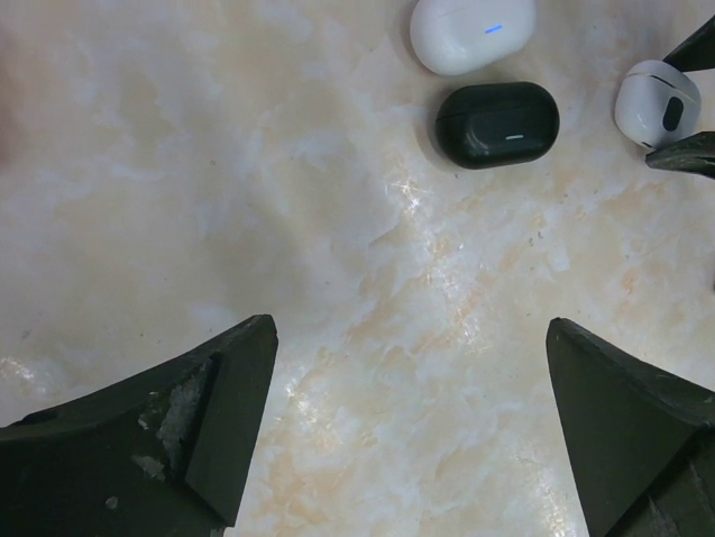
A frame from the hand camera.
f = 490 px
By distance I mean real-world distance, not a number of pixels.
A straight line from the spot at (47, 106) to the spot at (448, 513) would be 26.8 centimeters long.
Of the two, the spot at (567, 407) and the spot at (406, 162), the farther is the spot at (406, 162).
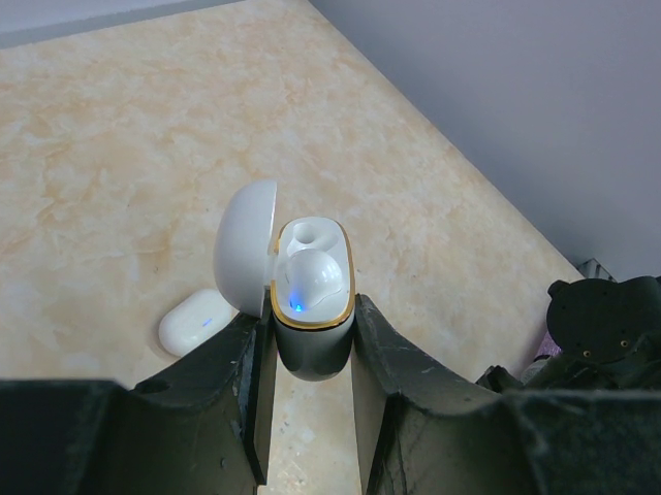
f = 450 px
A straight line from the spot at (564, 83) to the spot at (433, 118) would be 21.8 centimeters long.
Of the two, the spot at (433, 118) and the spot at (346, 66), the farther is the spot at (433, 118).
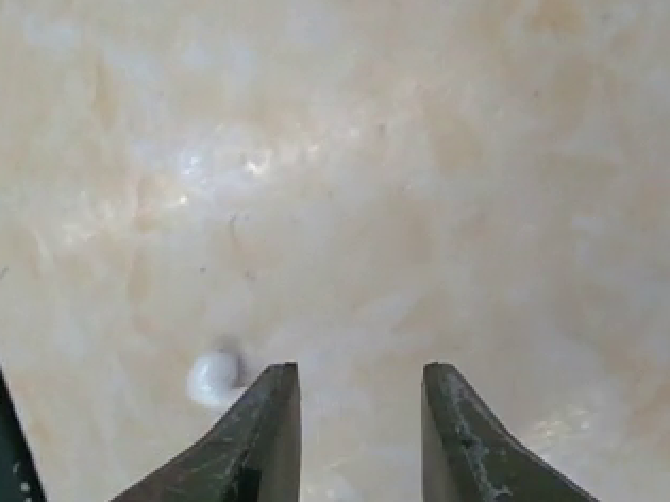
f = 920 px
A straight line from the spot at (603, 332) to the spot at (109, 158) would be 16.7 centimeters long.
